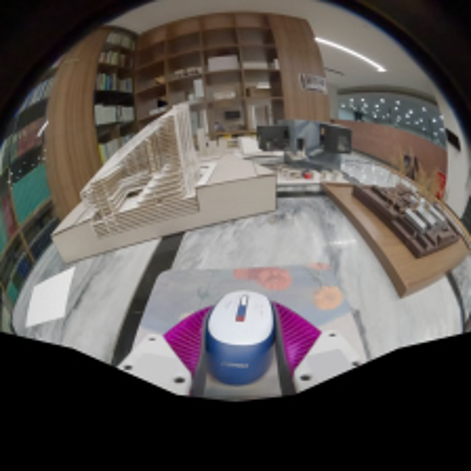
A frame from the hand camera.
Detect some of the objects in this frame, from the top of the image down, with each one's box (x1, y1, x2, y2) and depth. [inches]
- white architectural model: [82, 105, 200, 238]; 13.1 in
- brown architectural model: [53, 105, 275, 263]; 12.3 in
- black computer monitor: [257, 126, 290, 151]; 23.5 in
- floral mouse pad: [135, 263, 351, 345]; 8.6 in

